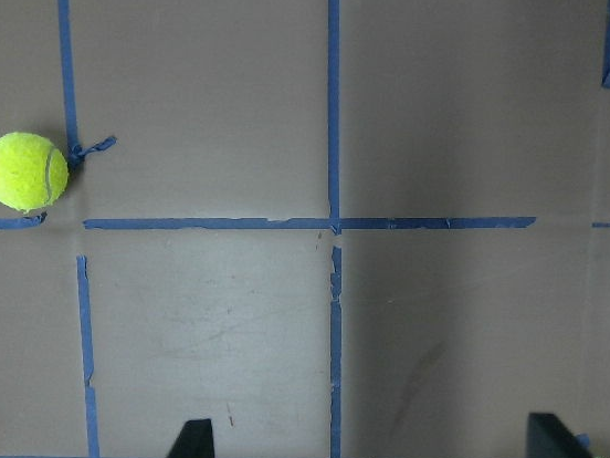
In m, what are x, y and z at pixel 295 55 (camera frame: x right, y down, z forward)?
(-0.008, -0.154, 0.461)

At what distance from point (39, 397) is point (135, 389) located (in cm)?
9.7

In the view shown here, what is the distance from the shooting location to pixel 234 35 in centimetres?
46.2

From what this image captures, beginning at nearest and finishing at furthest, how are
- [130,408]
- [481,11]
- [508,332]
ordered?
[481,11]
[508,332]
[130,408]

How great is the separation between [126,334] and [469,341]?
33.0 centimetres

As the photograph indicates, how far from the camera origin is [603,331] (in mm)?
471

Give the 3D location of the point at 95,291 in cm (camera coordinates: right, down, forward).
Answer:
(-20.0, 6.0, 49.7)

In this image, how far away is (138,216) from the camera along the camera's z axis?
0.49m

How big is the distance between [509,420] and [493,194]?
223 millimetres

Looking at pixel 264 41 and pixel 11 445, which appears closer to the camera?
pixel 264 41

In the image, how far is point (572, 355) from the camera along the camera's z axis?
0.48m

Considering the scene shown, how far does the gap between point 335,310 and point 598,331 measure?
0.825 ft

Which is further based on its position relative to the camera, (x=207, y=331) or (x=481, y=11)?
(x=207, y=331)

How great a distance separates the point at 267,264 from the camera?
484 millimetres

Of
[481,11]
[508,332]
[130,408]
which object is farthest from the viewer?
[130,408]

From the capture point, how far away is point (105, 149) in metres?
0.48

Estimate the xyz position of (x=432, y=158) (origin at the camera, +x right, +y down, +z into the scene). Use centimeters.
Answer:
(11.7, -6.4, 46.4)

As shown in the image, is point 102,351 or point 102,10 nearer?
point 102,10

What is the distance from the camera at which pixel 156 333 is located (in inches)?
19.61

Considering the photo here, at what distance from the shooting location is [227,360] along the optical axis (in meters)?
0.50

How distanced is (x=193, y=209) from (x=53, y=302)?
0.17 meters

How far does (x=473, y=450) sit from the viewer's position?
492 mm

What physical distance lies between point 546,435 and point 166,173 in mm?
414
